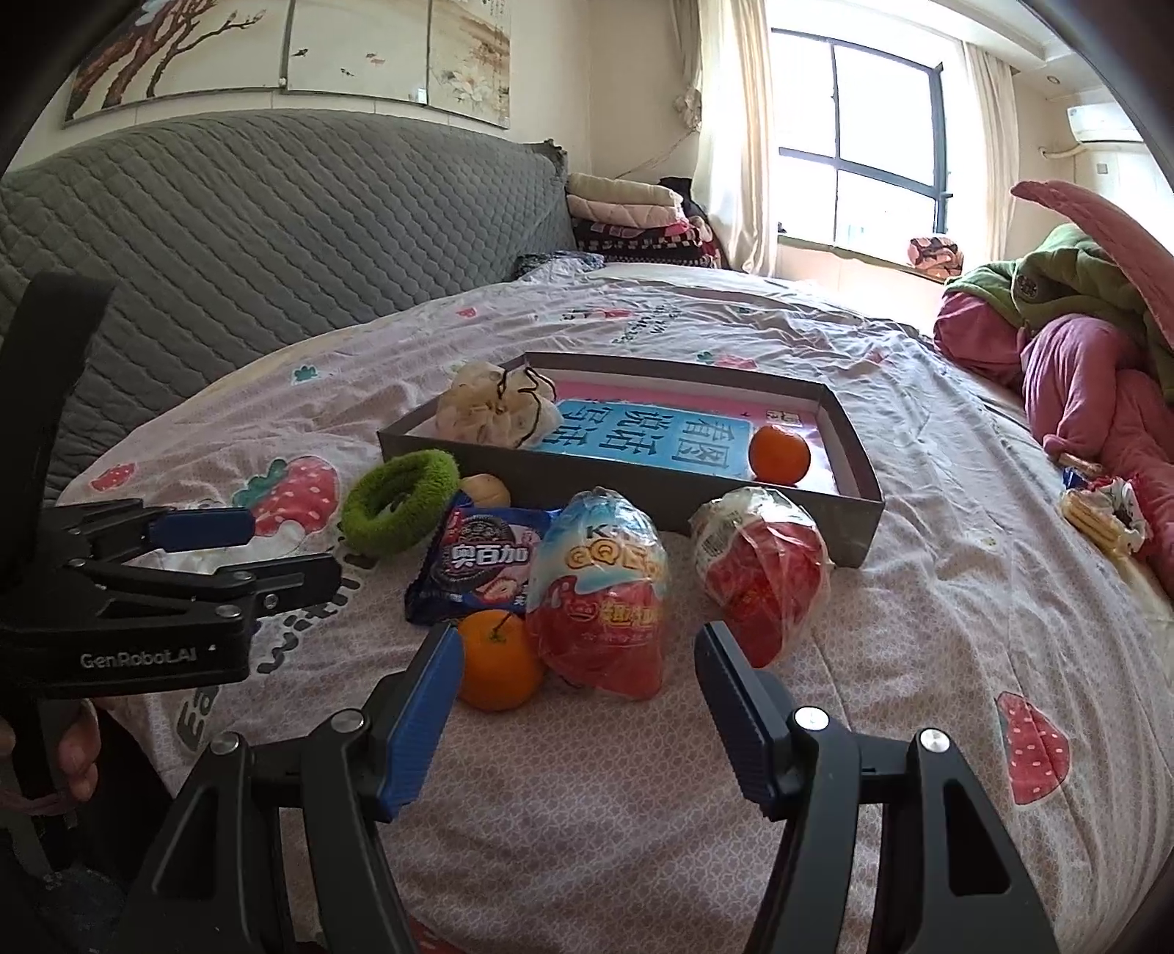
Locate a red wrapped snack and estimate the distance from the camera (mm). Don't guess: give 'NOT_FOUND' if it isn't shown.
<763, 569>, 147 mm
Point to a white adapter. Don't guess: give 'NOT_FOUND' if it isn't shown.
NOT_FOUND
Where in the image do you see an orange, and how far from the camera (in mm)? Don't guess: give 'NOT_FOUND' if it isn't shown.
<778, 454>, 248 mm
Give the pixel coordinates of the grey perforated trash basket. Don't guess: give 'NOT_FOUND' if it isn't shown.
NOT_FOUND
